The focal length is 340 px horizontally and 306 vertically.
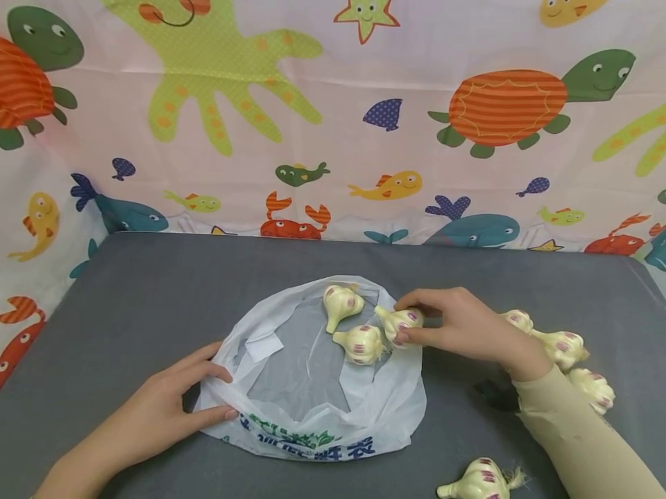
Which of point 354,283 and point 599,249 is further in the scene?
point 599,249

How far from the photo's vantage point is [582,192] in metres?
0.497

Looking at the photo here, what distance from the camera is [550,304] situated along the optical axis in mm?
535

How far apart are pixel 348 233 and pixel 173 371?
0.348 metres

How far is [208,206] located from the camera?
60.2cm

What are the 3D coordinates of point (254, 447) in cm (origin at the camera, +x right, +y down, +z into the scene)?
(-9.3, 26.2, 41.5)

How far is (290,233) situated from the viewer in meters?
0.636

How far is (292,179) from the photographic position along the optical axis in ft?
1.756

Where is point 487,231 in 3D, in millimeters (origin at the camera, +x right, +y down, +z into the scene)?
(283, -37, 590)

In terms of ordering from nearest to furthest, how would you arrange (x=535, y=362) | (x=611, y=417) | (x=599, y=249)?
(x=535, y=362), (x=611, y=417), (x=599, y=249)

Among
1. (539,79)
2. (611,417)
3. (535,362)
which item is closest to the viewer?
(535,362)

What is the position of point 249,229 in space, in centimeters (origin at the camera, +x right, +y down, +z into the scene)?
(-15.1, -4.0, 64.2)

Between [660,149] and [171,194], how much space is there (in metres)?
0.742

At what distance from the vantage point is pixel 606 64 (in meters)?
0.348

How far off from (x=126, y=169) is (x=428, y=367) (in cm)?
55.4

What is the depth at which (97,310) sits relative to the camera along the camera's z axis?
56.1 centimetres

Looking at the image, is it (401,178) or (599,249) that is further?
(599,249)

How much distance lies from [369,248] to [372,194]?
130 millimetres

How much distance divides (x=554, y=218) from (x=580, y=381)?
298mm

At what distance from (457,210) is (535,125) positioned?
18.2 cm

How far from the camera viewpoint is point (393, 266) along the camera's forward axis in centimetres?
59.4

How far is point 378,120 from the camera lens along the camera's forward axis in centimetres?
42.8

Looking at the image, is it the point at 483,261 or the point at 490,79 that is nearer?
the point at 490,79
